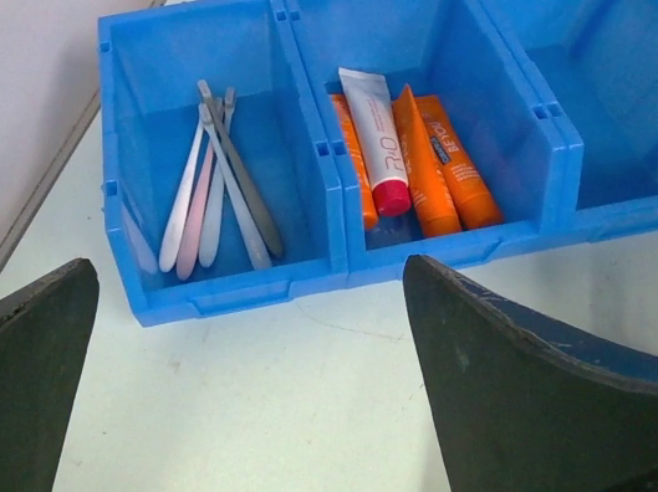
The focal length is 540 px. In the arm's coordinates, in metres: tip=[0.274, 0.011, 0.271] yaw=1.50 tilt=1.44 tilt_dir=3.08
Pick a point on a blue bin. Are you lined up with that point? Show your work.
Blue bin: at (218, 41)
Going straight down, the gripper lands at: (272, 436)
Error right in the picture: about -0.039 m
Error up in the picture: about 0.316 m
Picture right, in the arm's axes = (cos(yaw), sin(yaw)) = (cos(1.50), sin(1.50)) = (0.071, 0.997)
Picture up, in the arm's axes = (-sin(yaw), cos(yaw)) = (-0.997, 0.071)
Move = error right * picture right + error up * picture up = -0.039 * (0.071, 0.997) + 0.316 * (-0.997, 0.071) = (-0.318, -0.016) m
Target = tip + move = (0.274, 0.011) + (-0.318, -0.016) = (-0.044, -0.005) m
Distance to move = sqrt((-0.318)^2 + (-0.016)^2) = 0.318 m
Lined up (within 0.02 m)? 0.318 >= 0.02, so no
